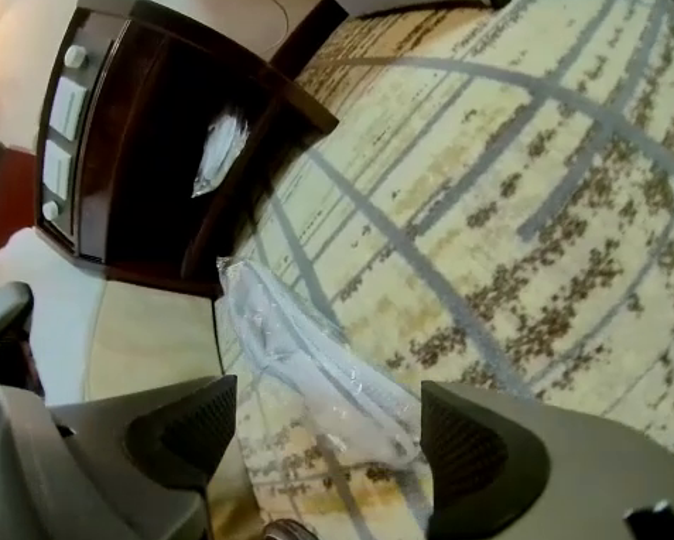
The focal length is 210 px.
### Which is closer: point column 421, row 464, point column 315, row 283? Reply in plain English.
Looking at point column 421, row 464 and point column 315, row 283, what sits nearer the lens is point column 421, row 464.

### What's the distance to point column 366, row 201 from the camera position? No need to be exact. Reply in plain English.
The estimated depth of point column 366, row 201 from the camera is 26 cm.

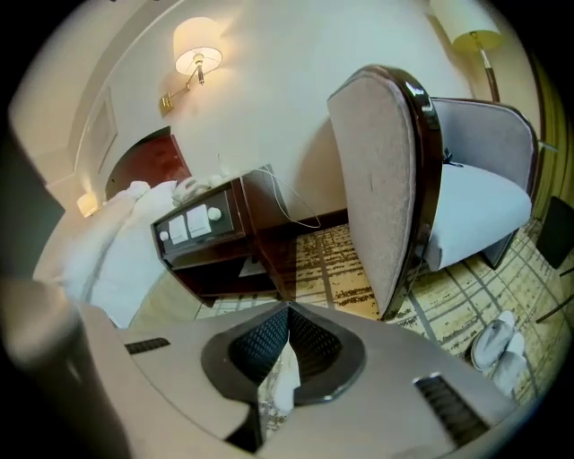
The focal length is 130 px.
### Which is closer: the armchair at pixel column 388, row 179, point column 364, row 149? Reply in plain English.
Looking at the armchair at pixel column 388, row 179 and point column 364, row 149, what sits nearer the lens is the armchair at pixel column 388, row 179.

### What's the distance to the dark nightstand at pixel column 209, row 235 from the camera position? No need to be exact. Reply in plain English.
The estimated depth of the dark nightstand at pixel column 209, row 235 from the camera is 39 cm.

